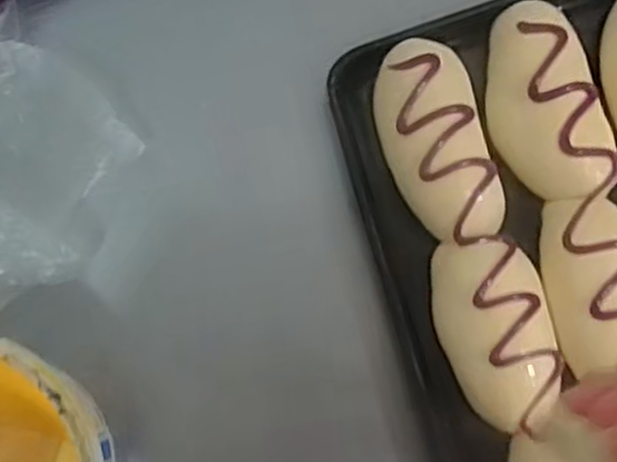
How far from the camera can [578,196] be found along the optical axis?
55.4 centimetres

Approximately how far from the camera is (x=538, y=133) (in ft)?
1.82

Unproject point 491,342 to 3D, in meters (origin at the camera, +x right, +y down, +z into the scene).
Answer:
(0.123, 0.080, 0.520)

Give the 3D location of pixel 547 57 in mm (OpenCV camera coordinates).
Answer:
(160, -118, 551)

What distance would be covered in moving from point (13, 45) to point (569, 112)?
41.1 cm

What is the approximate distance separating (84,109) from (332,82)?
191 millimetres

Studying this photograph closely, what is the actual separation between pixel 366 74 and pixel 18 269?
306 mm

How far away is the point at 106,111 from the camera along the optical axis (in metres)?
0.54

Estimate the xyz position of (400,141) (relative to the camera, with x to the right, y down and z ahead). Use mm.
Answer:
(62, -63, 549)

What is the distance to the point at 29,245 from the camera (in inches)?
20.01

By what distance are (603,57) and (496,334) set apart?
221 mm

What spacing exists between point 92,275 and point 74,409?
135 millimetres

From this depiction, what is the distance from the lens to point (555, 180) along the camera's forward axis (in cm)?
55.8

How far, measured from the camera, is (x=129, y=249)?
1.827 ft

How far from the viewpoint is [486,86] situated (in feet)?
1.89

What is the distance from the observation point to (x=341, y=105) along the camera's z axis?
1.864ft

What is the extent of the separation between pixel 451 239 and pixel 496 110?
0.337ft

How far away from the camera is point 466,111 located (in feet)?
1.79
